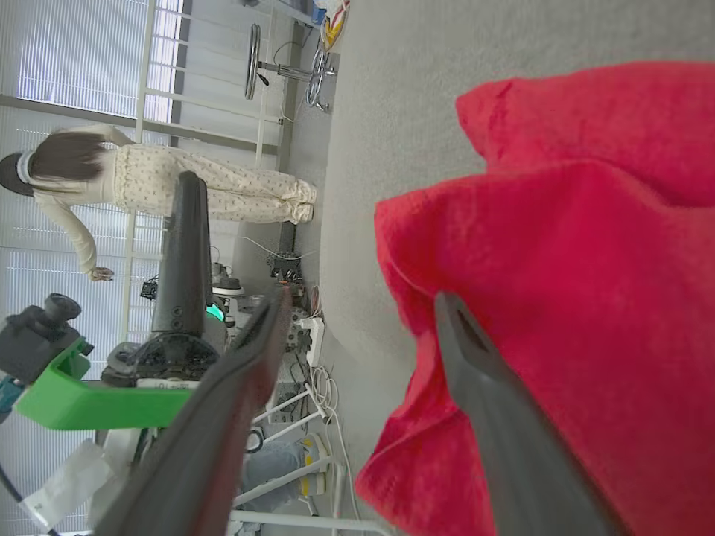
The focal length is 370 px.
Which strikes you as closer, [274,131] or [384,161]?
[384,161]

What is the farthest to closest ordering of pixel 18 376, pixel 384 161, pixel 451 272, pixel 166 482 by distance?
pixel 384 161 > pixel 18 376 > pixel 451 272 > pixel 166 482

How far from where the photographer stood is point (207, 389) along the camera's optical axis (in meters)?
0.072

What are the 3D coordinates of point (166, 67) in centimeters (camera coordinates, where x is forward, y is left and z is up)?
(235.9, 127.3, 133.9)

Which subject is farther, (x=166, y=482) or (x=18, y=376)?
(x=18, y=376)

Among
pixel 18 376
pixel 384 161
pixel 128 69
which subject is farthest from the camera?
pixel 128 69

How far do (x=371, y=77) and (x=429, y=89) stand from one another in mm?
115

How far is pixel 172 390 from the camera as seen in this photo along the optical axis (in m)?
0.186

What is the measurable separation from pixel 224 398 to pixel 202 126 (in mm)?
2891

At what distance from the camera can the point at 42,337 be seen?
20.2 cm

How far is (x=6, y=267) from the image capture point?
2149 mm

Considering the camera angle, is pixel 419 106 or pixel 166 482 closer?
pixel 166 482

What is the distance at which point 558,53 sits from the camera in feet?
0.467

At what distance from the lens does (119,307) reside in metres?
2.210

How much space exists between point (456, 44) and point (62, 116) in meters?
2.959

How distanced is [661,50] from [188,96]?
289.5 centimetres

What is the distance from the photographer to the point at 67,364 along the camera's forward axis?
0.201 meters

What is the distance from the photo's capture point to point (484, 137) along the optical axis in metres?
0.151

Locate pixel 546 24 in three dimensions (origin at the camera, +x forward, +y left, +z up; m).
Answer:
(0.147, -0.077, 0.100)

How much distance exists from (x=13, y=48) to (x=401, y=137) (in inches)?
119.50

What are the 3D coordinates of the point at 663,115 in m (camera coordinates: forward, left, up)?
(0.102, -0.087, 0.043)

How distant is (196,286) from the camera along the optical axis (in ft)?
0.656

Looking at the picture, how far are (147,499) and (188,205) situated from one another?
0.582 ft
